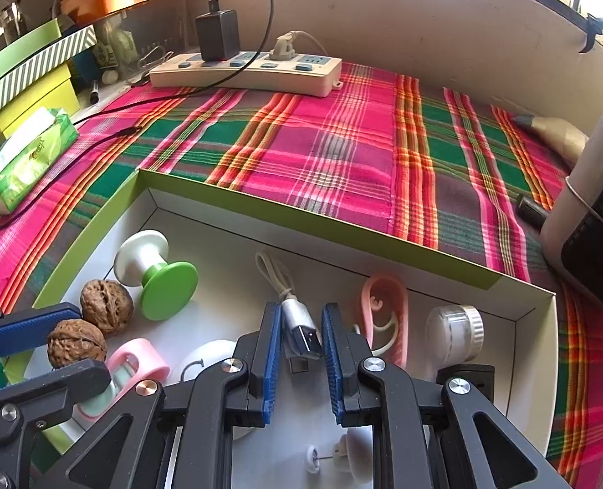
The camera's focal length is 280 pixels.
The shallow box @ x=300, y=218 — depth in cm? Return JSON.
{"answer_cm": 12.4}
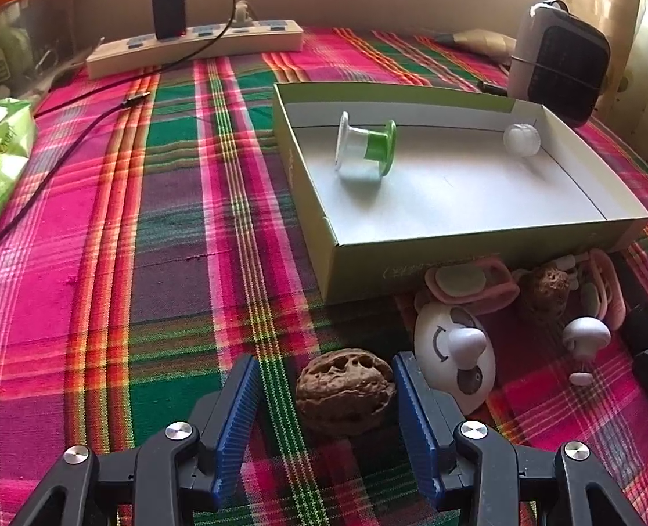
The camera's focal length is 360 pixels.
The brown walnut @ x=345, y=390 — depth in cm? Return JSON.
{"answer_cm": 10.0}
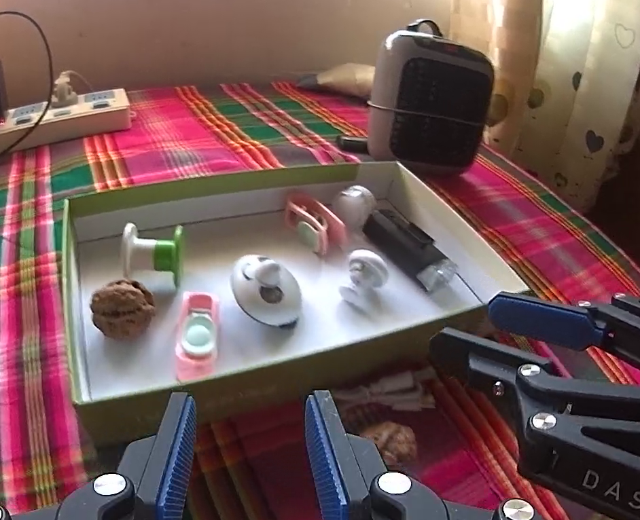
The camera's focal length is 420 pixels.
The pink clip @ x=198, y=340 — depth in cm? Return JSON.
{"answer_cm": 16.8}
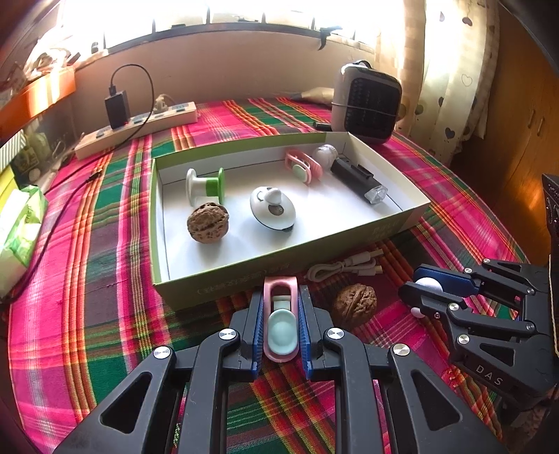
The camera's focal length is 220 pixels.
The box @ x=224, y=285 — depth in cm? Return JSON.
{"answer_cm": 12.3}
